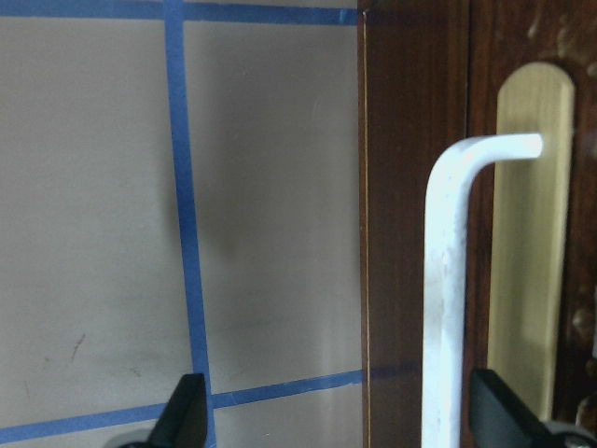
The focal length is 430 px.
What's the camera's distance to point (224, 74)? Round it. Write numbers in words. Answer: Ten inches
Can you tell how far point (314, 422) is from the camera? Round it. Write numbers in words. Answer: Twelve inches
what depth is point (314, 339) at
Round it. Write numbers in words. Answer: Twelve inches
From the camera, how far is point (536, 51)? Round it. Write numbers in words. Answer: Five inches
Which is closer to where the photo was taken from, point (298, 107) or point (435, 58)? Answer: Point (435, 58)
